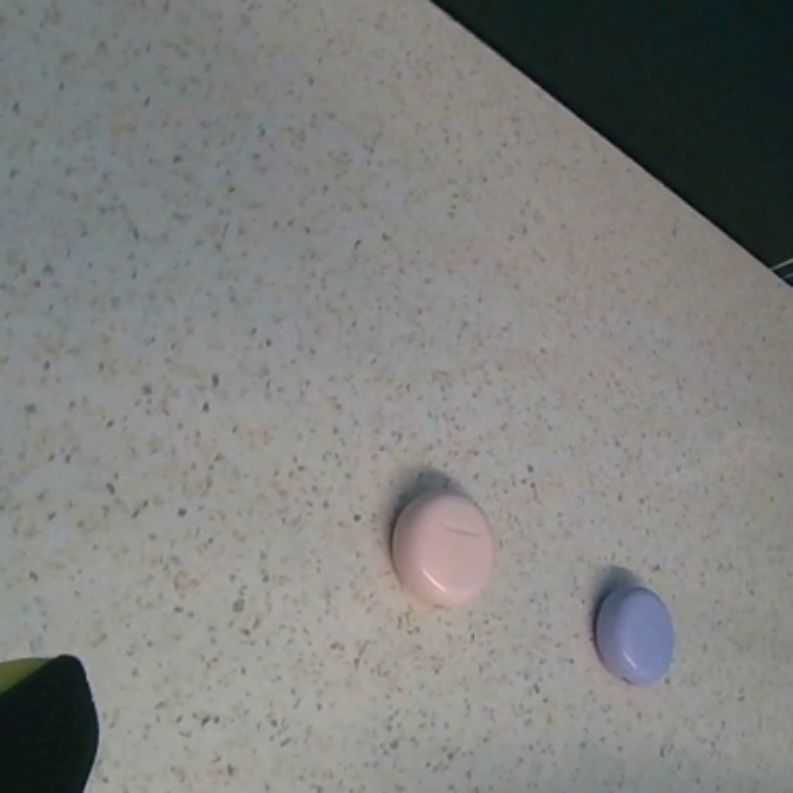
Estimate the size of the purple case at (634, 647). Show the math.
Real span ≈ 4.7 cm
Edges: (634, 587), (634, 684)
Span in the image = 684 - 587 = 97 px
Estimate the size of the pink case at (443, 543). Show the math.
Real span ≈ 4.6 cm
Edges: (443, 492), (443, 604)
Span in the image = 604 - 492 = 112 px
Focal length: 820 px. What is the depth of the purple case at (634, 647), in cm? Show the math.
Depth = focal length × real span / span in the image = 820 × 4.7 / 97 = 39.7 cm
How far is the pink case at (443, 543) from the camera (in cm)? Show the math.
Depth = focal length × real span / span in the image = 820 × 4.6 / 112 = 33.7 cm
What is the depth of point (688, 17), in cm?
47.1
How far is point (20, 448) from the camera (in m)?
0.259
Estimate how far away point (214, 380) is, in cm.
31.1
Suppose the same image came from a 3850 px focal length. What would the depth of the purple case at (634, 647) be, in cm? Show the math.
Depth = focal length × real span / span in the image = 3850 × 4.7 / 97 = 186.5 cm
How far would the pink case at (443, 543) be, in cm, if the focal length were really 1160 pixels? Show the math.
Depth = focal length × real span / span in the image = 1160 × 4.6 / 112 = 47.6 cm
